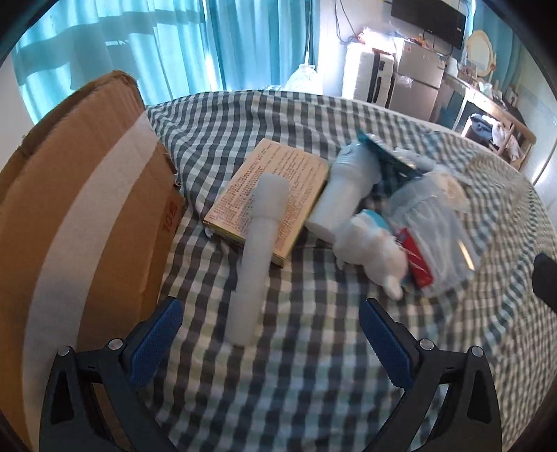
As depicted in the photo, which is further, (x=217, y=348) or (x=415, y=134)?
(x=415, y=134)

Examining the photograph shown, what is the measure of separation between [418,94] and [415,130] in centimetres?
142.4

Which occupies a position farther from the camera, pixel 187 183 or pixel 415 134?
pixel 415 134

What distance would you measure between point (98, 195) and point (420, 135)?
385 millimetres

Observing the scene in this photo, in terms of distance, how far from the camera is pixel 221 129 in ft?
0.82

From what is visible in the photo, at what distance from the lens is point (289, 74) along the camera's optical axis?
145.9 cm

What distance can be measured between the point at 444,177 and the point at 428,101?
5.387 feet

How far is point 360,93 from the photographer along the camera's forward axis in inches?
45.30

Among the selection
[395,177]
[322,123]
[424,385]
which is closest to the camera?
[424,385]

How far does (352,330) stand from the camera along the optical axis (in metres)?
0.14

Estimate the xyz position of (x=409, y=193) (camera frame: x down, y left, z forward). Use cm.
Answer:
(-3.6, -10.9, 14.1)

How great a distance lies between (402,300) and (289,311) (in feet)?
0.32

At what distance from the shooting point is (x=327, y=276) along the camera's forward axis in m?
0.17

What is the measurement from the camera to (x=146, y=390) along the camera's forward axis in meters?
0.12

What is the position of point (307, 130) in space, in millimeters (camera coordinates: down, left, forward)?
(-126, -43, 226)

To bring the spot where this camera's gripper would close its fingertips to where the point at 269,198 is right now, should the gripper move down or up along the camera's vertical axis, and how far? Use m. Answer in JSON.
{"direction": "up", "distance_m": 0.064}

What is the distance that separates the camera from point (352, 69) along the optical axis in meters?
1.09

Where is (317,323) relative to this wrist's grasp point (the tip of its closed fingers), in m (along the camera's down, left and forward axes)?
(0.028, -0.035, 0.017)

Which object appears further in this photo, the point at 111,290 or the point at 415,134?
the point at 415,134

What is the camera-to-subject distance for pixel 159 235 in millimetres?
151

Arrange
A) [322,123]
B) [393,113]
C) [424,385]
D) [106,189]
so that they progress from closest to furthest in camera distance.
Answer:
[424,385], [106,189], [322,123], [393,113]

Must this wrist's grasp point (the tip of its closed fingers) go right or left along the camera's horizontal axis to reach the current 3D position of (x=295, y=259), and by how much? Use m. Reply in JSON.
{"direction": "right", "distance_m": 0.020}

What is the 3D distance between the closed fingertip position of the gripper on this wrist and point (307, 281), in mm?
45

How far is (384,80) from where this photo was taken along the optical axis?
1.00 metres

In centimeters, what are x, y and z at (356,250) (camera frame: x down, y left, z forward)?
(0.8, -6.1, 14.3)

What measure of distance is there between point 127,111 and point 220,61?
1.97 m

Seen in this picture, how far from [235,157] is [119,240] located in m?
0.16
